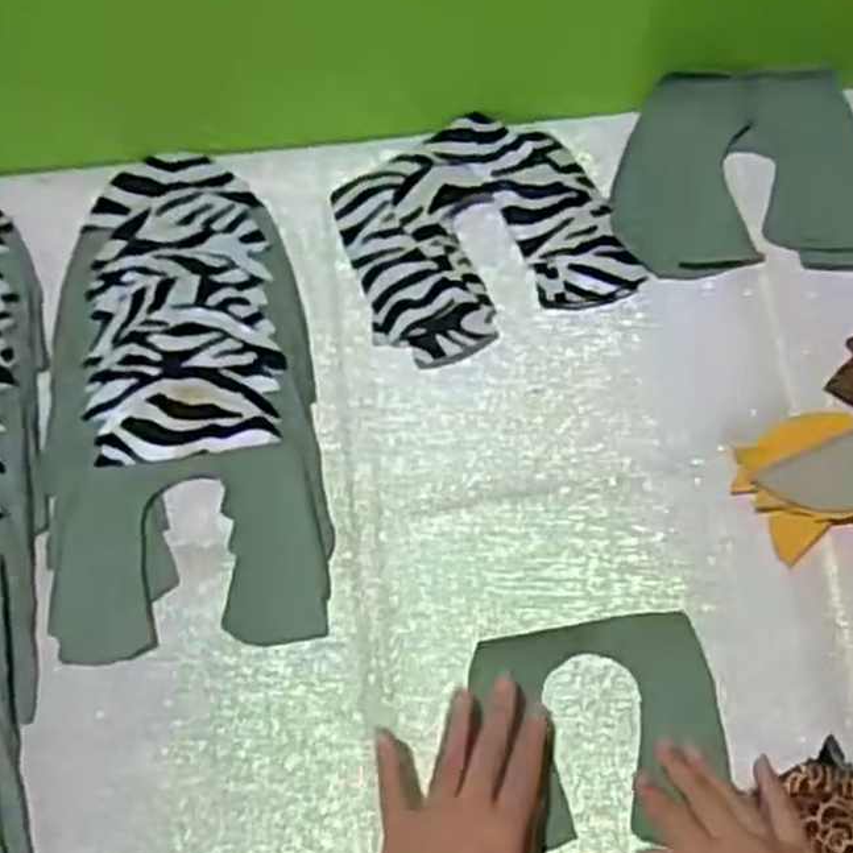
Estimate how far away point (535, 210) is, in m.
0.645
